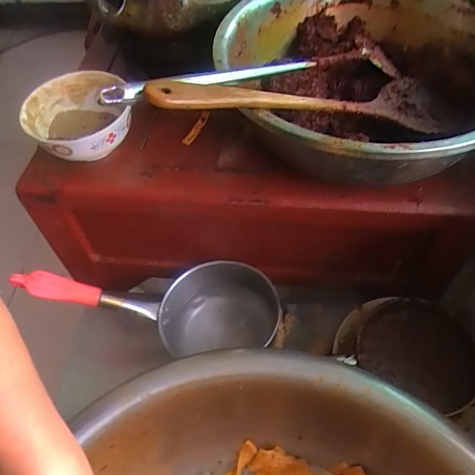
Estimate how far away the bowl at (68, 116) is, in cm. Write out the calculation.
Opposite edges: (19, 114), (131, 114)
Real size across the line of sight ≈ 14.1 cm
Size in pixels = 131 - 19 = 112 px
Focal length ≈ 430 px
Depth = focal length × real size / size in pixels = 430 × 14.1 / 112 = 54.1 cm
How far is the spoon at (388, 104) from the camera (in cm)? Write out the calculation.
Opposite edges: (146, 83), (429, 109)
Real size across the line of sight ≈ 29.5 cm
Size in pixels = √((429 - 146)² + (109 - 83)²) = 284 px
Depth = focal length × real size / size in pixels = 430 × 29.5 / 284 = 44.7 cm
